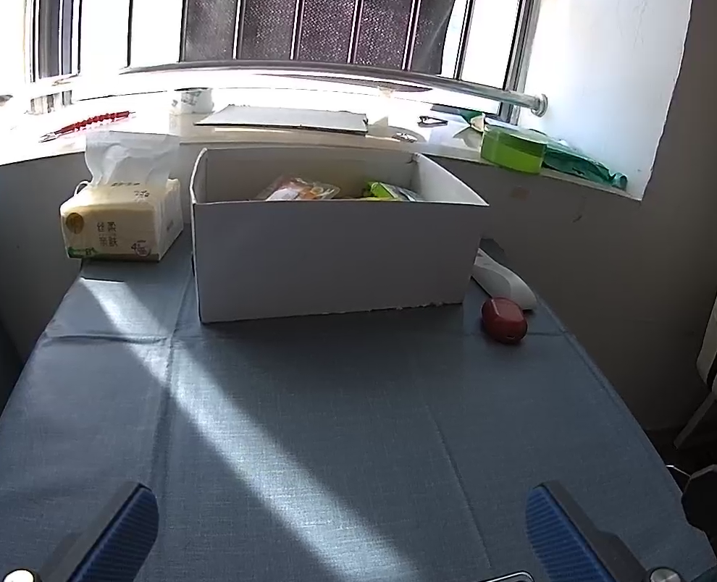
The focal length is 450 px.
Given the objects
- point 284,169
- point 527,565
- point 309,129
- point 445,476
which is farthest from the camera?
point 309,129

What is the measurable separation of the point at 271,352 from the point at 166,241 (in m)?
0.240

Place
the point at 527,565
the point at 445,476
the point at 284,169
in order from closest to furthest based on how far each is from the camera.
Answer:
the point at 527,565, the point at 445,476, the point at 284,169

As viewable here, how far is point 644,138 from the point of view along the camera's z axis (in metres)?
0.685

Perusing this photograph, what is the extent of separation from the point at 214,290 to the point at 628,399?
3.531 ft

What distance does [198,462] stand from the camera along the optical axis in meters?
0.272

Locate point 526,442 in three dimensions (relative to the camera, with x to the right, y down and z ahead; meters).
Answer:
(0.137, 0.118, 0.327)

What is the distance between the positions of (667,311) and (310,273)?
87.5cm

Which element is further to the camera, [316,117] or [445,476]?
[316,117]

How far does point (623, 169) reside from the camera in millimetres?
748

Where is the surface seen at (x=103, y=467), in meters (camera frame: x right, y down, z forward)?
(-0.175, 0.115, 0.250)

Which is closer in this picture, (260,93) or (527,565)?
(527,565)

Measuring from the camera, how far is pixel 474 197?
0.457m

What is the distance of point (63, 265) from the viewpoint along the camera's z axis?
574 millimetres

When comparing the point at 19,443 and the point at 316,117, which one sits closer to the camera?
the point at 19,443

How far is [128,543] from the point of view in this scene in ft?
0.251

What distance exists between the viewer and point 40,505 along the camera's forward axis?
212mm

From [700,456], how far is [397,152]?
1.333 meters

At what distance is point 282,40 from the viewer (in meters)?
0.883

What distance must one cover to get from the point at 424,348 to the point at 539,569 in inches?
9.05

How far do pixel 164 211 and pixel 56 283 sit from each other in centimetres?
27.1

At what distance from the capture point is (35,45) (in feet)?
2.437

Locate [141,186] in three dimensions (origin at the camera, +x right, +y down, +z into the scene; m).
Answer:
(-0.257, -0.133, 0.482)
